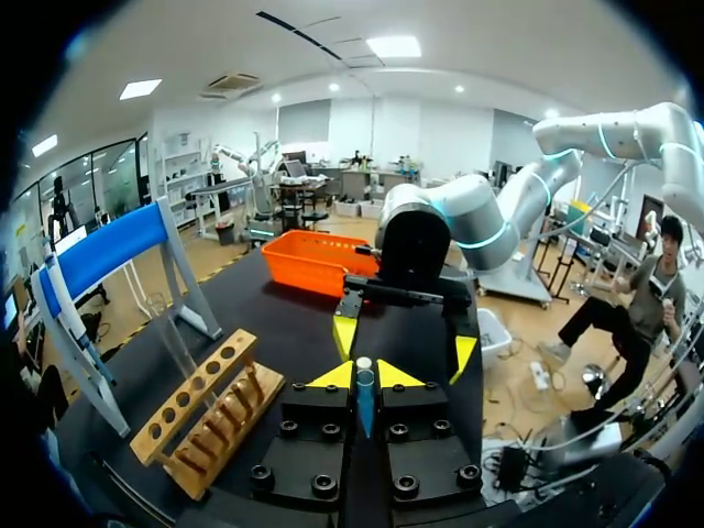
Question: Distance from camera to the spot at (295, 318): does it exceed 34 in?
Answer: No.

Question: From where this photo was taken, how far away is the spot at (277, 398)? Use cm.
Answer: About 29.0 cm.

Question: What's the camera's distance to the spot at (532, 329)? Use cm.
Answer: About 147.7 cm.

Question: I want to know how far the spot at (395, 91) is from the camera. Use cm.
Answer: About 371.7 cm.

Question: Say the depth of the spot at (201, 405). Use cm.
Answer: About 25.0 cm.

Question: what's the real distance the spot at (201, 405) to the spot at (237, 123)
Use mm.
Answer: About 5920 mm.

